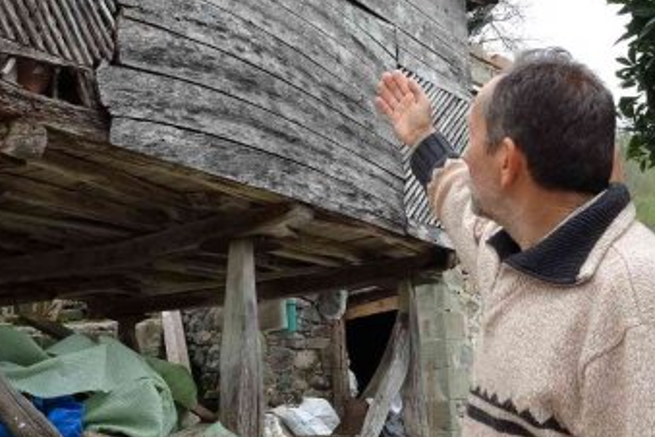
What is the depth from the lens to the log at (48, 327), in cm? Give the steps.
Edges: (22, 314), (68, 336)
Real size parallel to the image plane ≈ 37.1 cm
Size in pixels = √((68 − 22)² + (336 − 314)²) = 51 px
Focal length ≈ 970 px
Distance from the camera = focal length × real size ÷ size in pixels = 970 × 37.1 ÷ 51 = 705.6 cm
